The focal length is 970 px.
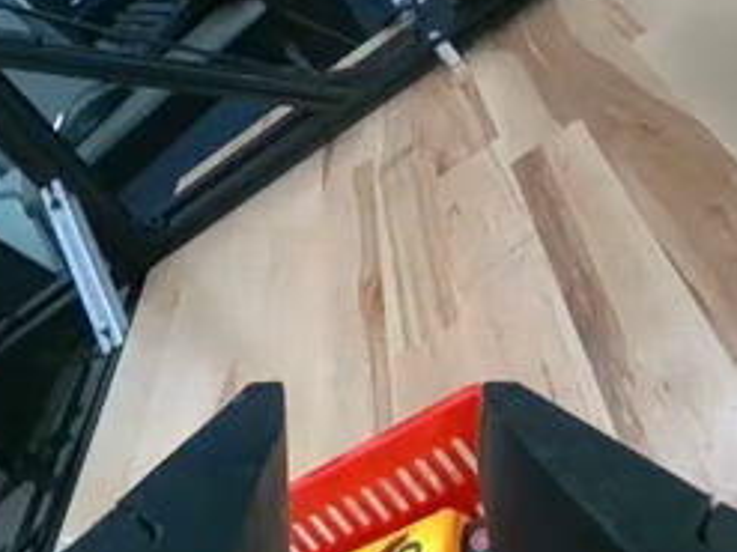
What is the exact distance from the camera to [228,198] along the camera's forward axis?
80.4 cm

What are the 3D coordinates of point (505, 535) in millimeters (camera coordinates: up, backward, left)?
(-25, -96, -13)

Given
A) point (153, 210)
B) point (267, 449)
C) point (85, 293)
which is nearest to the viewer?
point (267, 449)

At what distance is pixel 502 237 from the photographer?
1.577 feet

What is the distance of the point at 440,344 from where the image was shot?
0.445 meters

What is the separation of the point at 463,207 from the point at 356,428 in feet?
0.508

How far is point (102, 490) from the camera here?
55.2 cm

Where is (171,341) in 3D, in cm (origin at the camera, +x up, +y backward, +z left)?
(-4.5, -65.9, 13.5)

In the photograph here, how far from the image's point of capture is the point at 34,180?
77.8 centimetres

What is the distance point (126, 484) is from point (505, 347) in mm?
248

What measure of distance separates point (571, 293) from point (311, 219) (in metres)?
0.285

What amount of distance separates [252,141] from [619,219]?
0.474 metres

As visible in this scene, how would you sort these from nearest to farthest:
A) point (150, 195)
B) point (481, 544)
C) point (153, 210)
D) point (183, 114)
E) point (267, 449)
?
point (267, 449) → point (481, 544) → point (153, 210) → point (150, 195) → point (183, 114)

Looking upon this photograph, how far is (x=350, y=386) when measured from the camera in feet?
1.527

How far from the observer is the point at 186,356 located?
2.051 ft

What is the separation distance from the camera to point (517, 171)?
0.524 metres

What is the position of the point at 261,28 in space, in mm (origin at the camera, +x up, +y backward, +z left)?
(289, -1123, 126)

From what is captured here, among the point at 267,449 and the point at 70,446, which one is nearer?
the point at 267,449

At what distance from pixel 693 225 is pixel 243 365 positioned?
0.269 metres

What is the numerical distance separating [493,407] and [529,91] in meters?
0.518

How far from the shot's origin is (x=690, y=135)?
1.460ft

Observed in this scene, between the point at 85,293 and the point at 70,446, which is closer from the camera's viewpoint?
the point at 70,446
